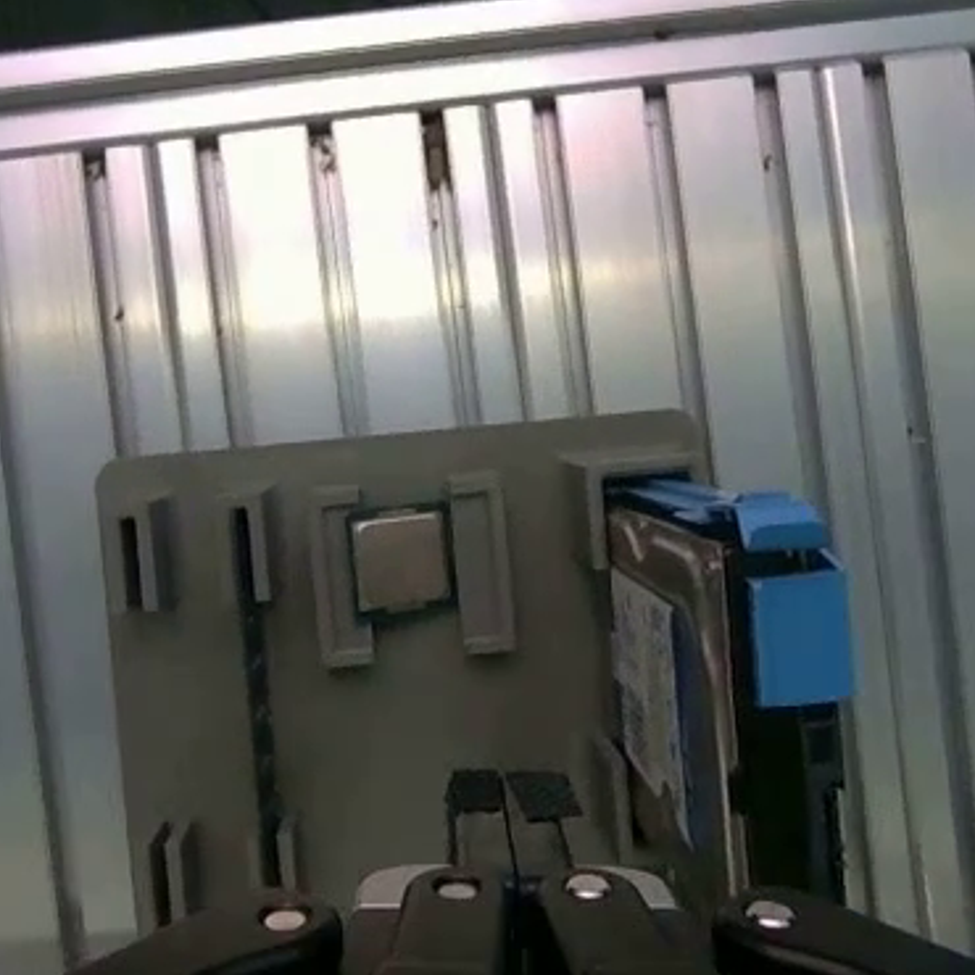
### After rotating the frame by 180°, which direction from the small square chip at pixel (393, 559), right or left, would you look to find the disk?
left

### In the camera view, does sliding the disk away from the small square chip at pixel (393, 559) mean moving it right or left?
right

